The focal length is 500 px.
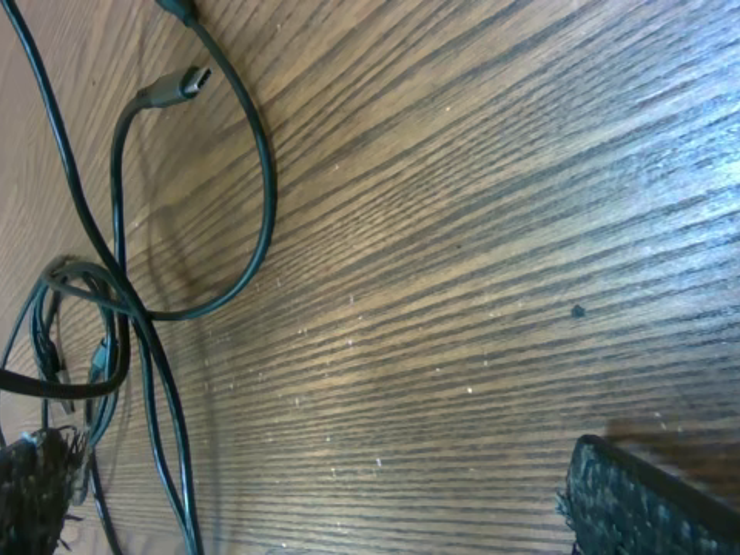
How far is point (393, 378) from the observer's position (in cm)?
14.9

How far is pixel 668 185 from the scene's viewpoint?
10.1cm

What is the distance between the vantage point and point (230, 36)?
0.187 metres

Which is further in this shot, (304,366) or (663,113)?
(304,366)

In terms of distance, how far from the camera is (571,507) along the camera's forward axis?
3.89 inches

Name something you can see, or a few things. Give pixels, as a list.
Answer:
- knot (114,290)

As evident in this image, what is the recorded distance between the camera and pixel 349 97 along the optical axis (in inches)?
5.96

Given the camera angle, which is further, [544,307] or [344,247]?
[344,247]

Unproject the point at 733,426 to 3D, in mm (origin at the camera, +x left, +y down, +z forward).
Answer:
(-67, 28, 98)

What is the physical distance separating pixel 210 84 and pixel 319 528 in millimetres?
176

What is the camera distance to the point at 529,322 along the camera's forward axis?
121 millimetres

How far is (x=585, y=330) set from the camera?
114mm

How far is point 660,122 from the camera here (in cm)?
10.1

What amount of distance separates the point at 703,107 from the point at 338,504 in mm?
149

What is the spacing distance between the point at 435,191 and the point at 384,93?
33 mm

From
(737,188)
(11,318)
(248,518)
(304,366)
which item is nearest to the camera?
(737,188)

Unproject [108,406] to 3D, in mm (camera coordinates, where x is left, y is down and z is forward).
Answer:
(157, 77, 287)

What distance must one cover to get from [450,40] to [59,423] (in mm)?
399
